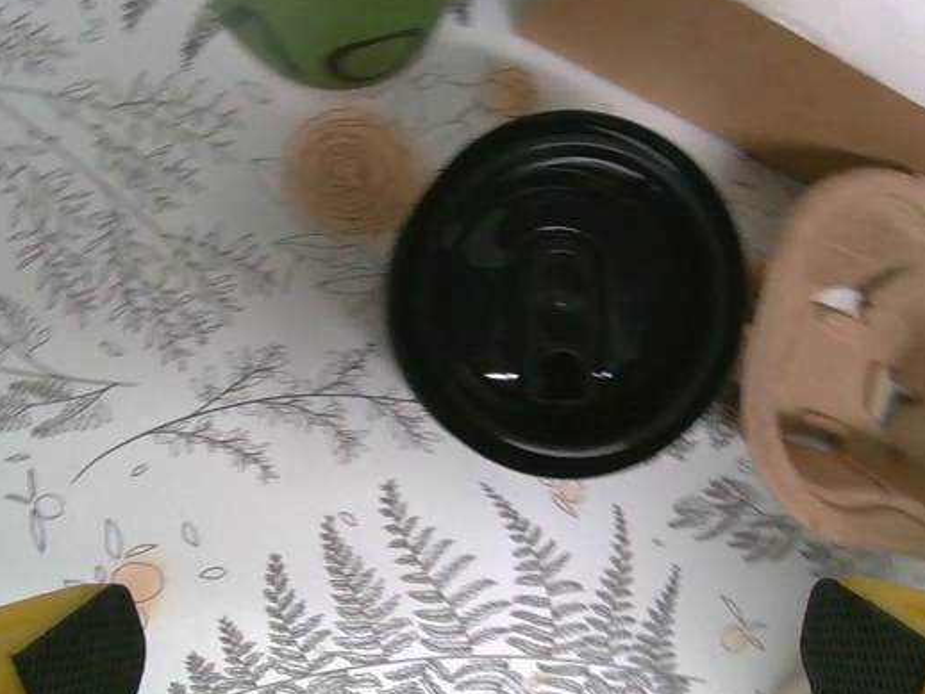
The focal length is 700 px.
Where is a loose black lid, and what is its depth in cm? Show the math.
Pixel: (568, 288)
Endpoints: (457, 435), (682, 154)
Size in the image = √((682 - 457)² + (435 - 154)²) = 360 px
Real size ≈ 9.2 cm
Distance = focal length · real size / size in the image = 700 · 9.2 / 360 = 17.9 cm
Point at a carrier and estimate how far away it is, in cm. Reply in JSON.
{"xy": [890, 377], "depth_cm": 24.1}
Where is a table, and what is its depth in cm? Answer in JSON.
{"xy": [149, 377], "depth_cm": 19.0}
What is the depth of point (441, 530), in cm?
20.5
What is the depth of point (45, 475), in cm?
18.2
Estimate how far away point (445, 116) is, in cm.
21.6
